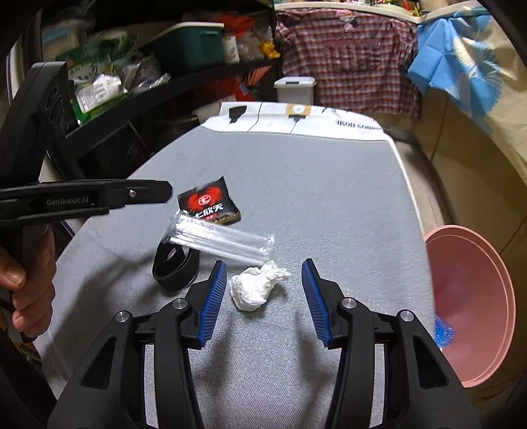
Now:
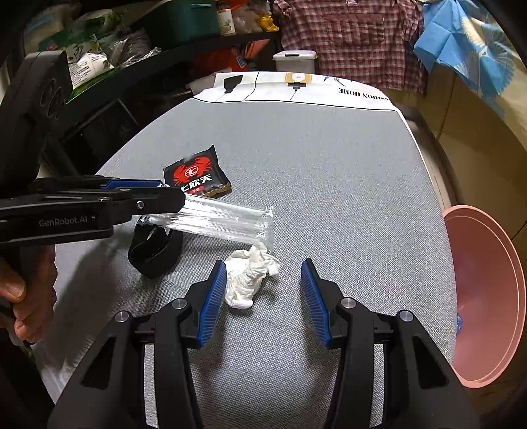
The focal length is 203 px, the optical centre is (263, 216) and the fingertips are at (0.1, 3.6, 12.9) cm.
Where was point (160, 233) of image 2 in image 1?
[180, 252]
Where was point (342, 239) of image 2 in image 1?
[334, 259]
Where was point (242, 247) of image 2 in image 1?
[249, 266]
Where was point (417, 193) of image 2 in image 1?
[401, 219]
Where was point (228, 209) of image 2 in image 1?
[237, 234]
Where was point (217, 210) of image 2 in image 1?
[230, 236]
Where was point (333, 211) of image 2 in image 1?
[327, 237]
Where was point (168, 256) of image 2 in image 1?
[187, 273]
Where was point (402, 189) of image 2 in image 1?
[387, 216]
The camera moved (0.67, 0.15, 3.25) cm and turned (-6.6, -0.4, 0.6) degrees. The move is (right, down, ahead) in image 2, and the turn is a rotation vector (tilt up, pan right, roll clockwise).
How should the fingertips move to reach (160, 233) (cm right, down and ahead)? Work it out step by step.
Match in image 1: (180, 252)
Lens distortion: too large to triangulate
Depth ≈ 14.3 cm
Right of the camera ≈ -8.0 cm
Down from the camera ≈ 1.3 cm
Offset = (right, down, depth) - fingertips = (-8.0, 1.3, 14.3) - (0.1, 3.6, 12.9) = (-8.1, -2.3, 1.4) cm
Is that point where the fingertips would close? no
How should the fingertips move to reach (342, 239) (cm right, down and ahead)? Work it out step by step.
Match in image 1: (334, 259)
Lens distortion: small
Corrected for the turn = (334, 259) rotated by (6.6, 0.4, -0.6) degrees = (335, 234)
Shift in x = 335 - 342 = -7 px, too small to triangulate
Depth ≈ 14.7 cm
Right of the camera ≈ 6.1 cm
Down from the camera ≈ 1.7 cm
Offset = (right, down, depth) - fingertips = (6.1, 1.7, 14.7) - (0.1, 3.6, 12.9) = (6.0, -1.9, 1.8) cm
Is that point where the fingertips would close? no
